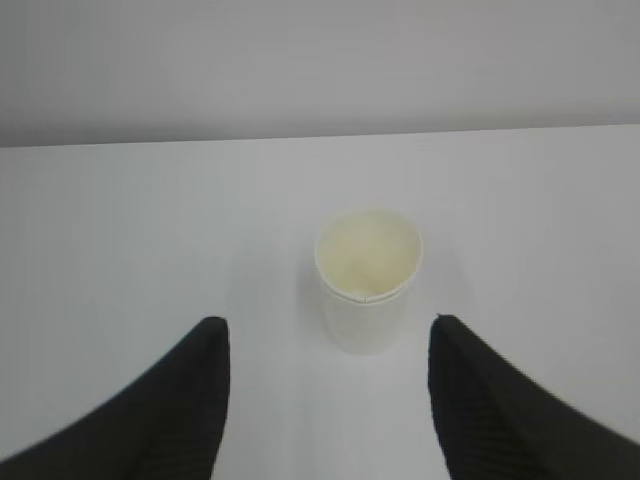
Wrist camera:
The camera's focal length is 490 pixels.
**Question:** What's the camera's distance to point (445, 76), in mm? Reply in plain English.
**Answer:** Point (445, 76) sits about 506 mm away.

**Question:** Which one is more distant from the lens: point (137, 103) or point (261, 242)? Reply in plain English.
**Answer:** Probably point (137, 103).

**Question:** How much distance separates the camera from point (241, 346), in mm? Reply in plain English.
**Answer:** 357 mm.

**Question:** How far off is point (629, 54) from whoever took this picture, in mm? Reply in plain English.
**Answer:** Roughly 489 mm.

**Question:** Compute the depth of point (445, 274) in camera coordinates. I need it in mm. Reply in plain English.
**Answer:** Its depth is about 399 mm.

**Question:** Depth to point (121, 49), please. I need it in mm. Reply in plain English.
**Answer:** 472 mm from the camera.

**Question:** Estimate the true distance between point (445, 76) and point (261, 242). I need it in mm. Reply in plain English.
**Answer:** It's about 257 mm.

**Question:** What's the as-the-crow-flies distance from point (445, 274) to point (121, 49), in mm? Reply in plain English.
**Answer:** About 364 mm apart.

